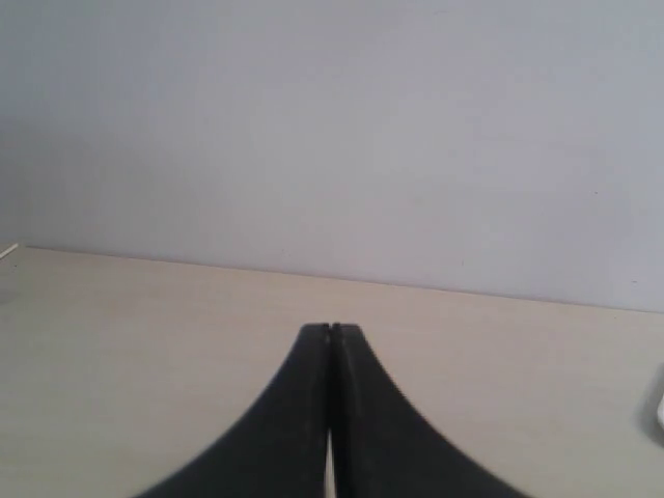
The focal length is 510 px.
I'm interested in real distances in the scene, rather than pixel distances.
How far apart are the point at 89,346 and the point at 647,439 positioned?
1.735 ft

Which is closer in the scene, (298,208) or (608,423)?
(608,423)

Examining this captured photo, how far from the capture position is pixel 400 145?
2.090ft

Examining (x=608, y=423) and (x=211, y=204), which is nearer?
(x=608, y=423)

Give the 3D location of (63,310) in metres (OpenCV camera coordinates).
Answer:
(-0.290, 0.092, 0.561)

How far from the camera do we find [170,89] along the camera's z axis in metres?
0.613

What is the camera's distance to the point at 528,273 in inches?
28.02

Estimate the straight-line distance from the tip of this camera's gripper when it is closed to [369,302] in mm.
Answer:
539

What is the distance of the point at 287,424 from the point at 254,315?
0.530m

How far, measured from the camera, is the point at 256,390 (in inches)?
18.51

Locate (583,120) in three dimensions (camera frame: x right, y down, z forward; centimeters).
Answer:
(30.9, -12.8, 62.8)

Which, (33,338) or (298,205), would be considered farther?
(298,205)

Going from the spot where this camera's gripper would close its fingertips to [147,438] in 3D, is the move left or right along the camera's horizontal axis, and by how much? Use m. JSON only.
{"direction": "left", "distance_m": 0.144}

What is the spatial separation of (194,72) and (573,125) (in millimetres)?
461

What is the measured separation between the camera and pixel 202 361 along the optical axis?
19.82 inches

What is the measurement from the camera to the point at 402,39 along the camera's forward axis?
587 mm

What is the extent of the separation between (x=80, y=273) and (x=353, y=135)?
0.383m

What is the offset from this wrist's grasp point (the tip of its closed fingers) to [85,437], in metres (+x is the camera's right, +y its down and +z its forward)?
(-0.190, 0.131, 0.278)

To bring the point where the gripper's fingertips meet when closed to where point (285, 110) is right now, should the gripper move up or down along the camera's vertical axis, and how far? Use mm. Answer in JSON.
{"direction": "up", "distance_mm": 172}

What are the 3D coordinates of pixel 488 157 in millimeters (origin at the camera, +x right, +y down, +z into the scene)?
(199, -86, 644)

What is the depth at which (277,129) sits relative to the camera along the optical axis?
630 mm

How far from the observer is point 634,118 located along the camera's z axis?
62.8 centimetres

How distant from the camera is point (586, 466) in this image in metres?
0.423

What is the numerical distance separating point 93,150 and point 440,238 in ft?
1.515

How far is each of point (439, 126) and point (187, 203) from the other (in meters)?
0.340
